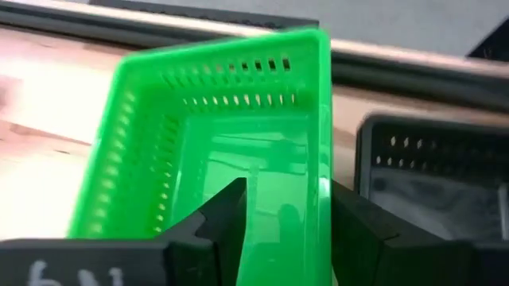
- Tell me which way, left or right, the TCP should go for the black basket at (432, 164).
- Right
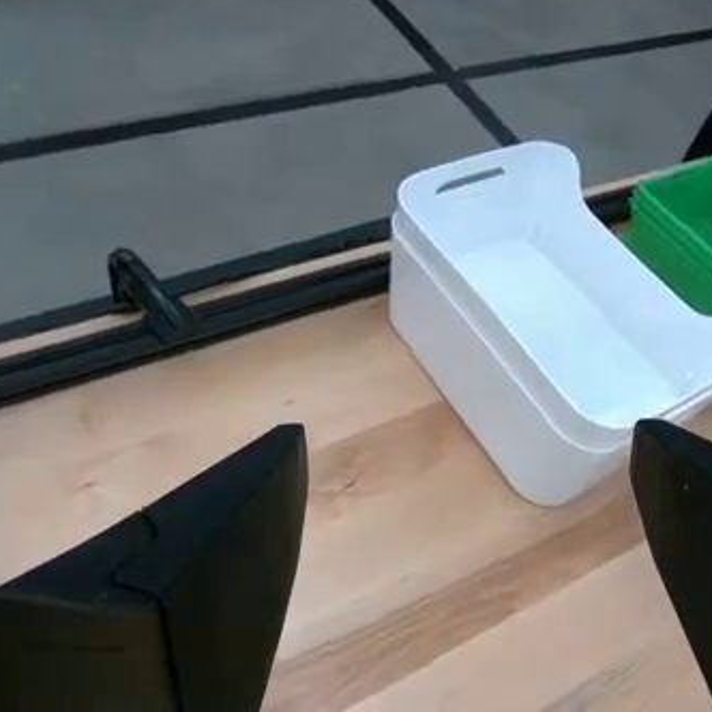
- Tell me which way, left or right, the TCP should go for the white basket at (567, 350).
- Right
